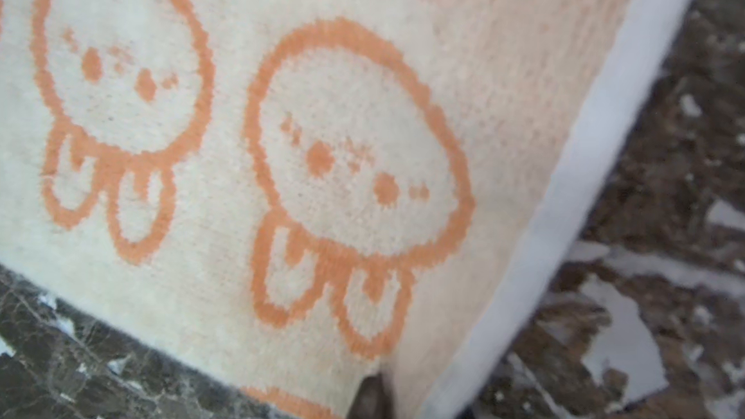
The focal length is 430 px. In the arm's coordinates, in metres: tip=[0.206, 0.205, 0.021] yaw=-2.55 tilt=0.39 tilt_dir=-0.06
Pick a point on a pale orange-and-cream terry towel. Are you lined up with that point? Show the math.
Pale orange-and-cream terry towel: pixel (241, 36)
Where the gripper would land: (409, 383)
Error right in the picture ≈ -0.032 m
Error up in the picture ≈ 0.072 m
Picture right, in the arm's axes = (cos(yaw), sin(yaw)) = (cos(-2.55), sin(-2.55)) = (-0.830, -0.558)
Picture up, in the arm's axes = (-sin(yaw), cos(yaw)) = (0.558, -0.830)
Move = error right × picture right + error up × picture up = -0.032 × (-0.830, -0.558) + 0.072 × (0.558, -0.830) = (0.067, -0.042) m
Target = tip + move = (0.206, 0.205) + (0.067, -0.042) = (0.273, 0.163) m
Length of the move = √(0.067² + (-0.042)²) = 0.079 m
Lined up (within 0.02 m)? 0.079 ≥ 0.02, so no
